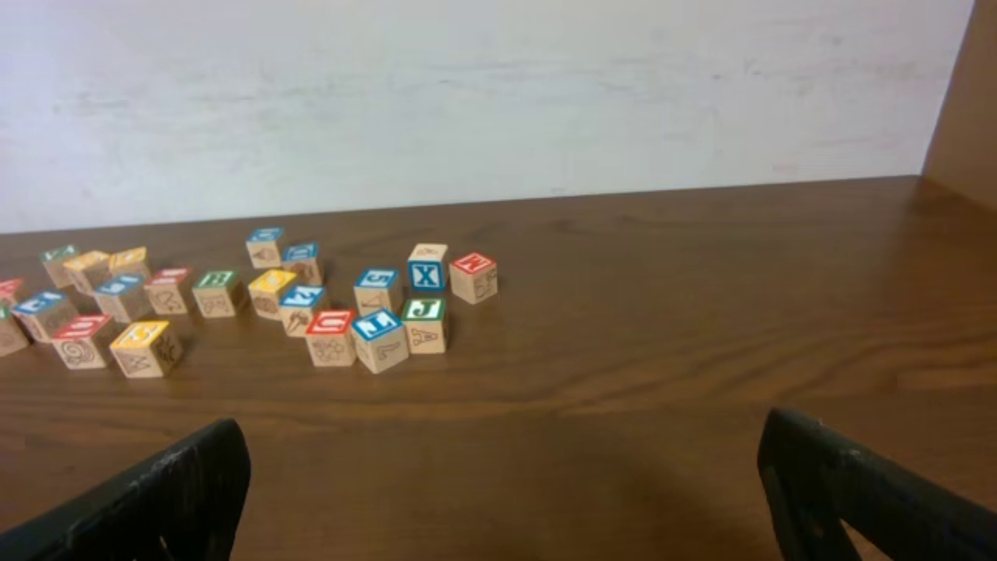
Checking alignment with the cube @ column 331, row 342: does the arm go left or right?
left

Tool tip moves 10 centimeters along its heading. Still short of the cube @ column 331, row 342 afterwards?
Yes.

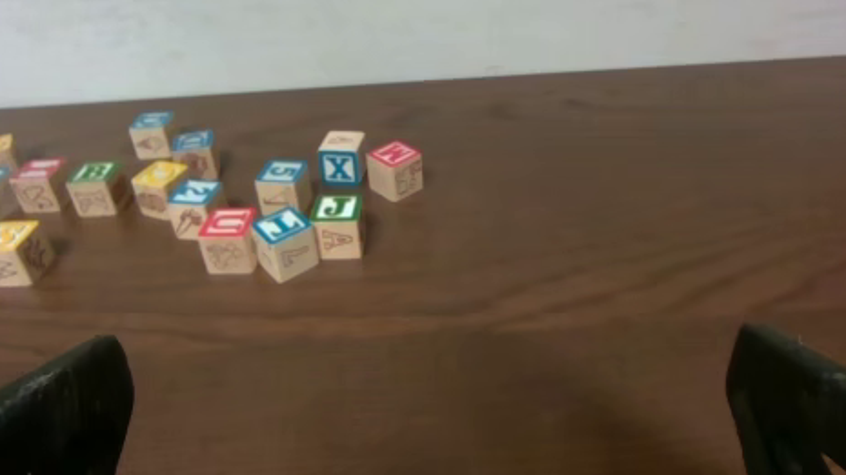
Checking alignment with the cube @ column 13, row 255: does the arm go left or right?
left

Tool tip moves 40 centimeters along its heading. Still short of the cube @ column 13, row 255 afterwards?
No.

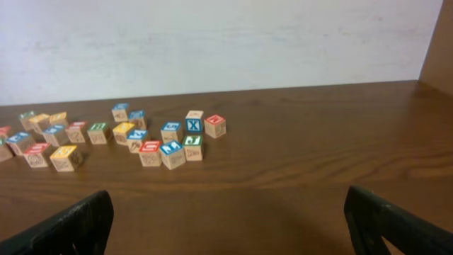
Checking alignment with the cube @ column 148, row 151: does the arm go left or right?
left

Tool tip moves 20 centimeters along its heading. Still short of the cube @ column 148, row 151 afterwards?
Yes.

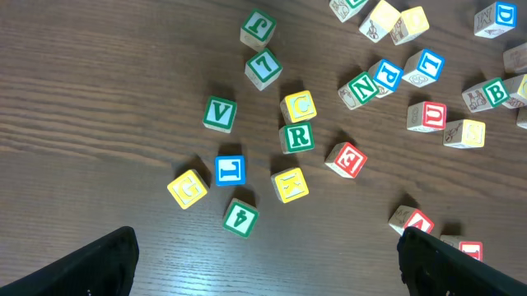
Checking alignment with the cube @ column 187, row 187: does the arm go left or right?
left

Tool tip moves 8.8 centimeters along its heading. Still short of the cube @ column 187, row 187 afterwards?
Yes.

